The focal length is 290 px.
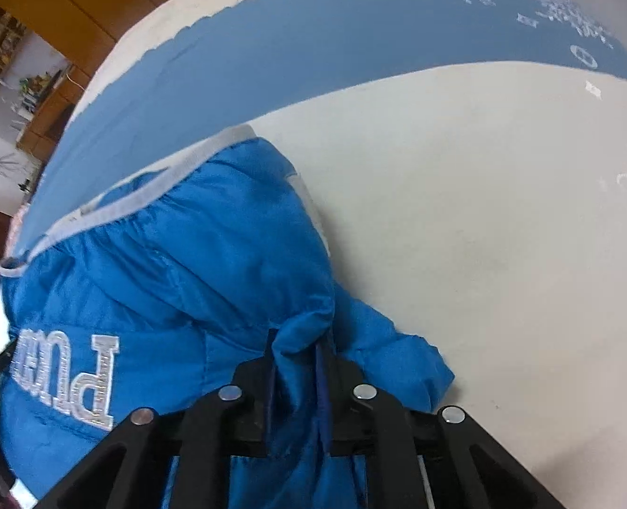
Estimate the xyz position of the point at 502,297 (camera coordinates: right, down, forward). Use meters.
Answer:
(0.085, 0.018, 0.109)

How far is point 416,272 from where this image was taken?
0.124 metres

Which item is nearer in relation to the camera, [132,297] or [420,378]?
[420,378]

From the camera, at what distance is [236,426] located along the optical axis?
0.204 ft

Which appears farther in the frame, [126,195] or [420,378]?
[126,195]

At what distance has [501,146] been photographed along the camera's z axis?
0.129m

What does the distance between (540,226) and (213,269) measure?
0.154m

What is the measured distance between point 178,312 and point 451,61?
0.769 feet

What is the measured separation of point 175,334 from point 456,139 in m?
0.179

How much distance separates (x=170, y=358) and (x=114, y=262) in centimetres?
6.1

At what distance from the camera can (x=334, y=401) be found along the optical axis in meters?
0.072

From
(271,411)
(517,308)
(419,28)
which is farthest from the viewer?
(419,28)

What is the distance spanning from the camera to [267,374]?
0.269 ft

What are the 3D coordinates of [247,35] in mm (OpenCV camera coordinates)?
(-68, -242, 245)

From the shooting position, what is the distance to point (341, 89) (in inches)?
6.82

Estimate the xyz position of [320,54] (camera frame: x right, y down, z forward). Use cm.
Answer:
(0.8, -16.1, 19.4)

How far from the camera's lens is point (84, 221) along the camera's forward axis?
0.137 m

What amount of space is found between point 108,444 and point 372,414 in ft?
0.220

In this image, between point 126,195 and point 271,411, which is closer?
point 271,411

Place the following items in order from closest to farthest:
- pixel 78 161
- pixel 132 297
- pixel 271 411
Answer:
pixel 271 411
pixel 132 297
pixel 78 161

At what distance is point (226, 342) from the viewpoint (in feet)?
0.392

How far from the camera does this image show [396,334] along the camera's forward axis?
103mm

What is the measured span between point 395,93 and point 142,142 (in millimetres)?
231
